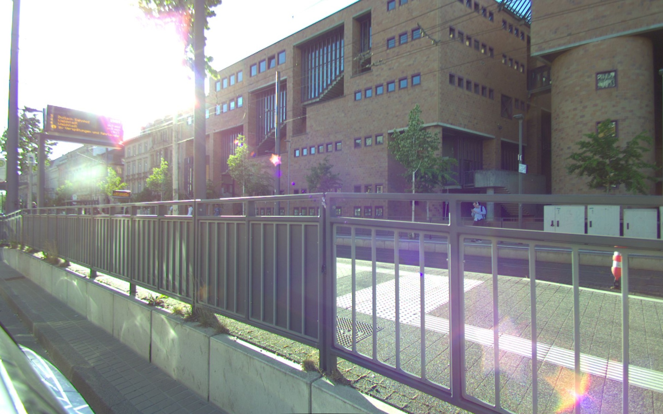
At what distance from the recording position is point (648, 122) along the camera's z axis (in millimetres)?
22637

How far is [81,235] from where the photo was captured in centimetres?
503

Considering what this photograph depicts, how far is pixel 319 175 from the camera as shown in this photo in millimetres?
30142

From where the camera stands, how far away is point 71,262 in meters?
5.24

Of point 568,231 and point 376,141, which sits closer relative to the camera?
point 568,231

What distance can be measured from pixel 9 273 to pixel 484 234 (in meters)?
14.5

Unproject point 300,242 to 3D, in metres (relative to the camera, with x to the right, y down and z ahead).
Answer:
(-1.20, 1.66, 15.97)

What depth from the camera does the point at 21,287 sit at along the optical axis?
637 cm

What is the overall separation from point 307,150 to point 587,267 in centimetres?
3040

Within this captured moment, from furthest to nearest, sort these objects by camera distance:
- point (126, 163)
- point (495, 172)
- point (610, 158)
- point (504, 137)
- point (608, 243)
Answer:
point (126, 163), point (504, 137), point (495, 172), point (610, 158), point (608, 243)

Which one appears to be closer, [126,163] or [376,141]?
[376,141]

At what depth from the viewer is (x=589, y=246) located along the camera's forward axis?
37.1ft

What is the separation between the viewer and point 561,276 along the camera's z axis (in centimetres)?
758

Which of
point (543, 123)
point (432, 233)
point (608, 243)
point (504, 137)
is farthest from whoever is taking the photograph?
point (543, 123)

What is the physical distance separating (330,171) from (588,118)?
21.0m

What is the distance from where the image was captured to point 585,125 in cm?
2378

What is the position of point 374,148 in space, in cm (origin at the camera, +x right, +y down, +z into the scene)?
(433, -512, 3137)

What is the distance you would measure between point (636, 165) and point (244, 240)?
20.9 meters

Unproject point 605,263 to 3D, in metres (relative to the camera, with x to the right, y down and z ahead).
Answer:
(7.11, 1.43, 8.77)

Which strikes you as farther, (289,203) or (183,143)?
(183,143)

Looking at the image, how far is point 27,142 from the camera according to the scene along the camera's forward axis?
14410 mm

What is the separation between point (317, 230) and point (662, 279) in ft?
46.5

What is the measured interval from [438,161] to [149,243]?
2691 centimetres
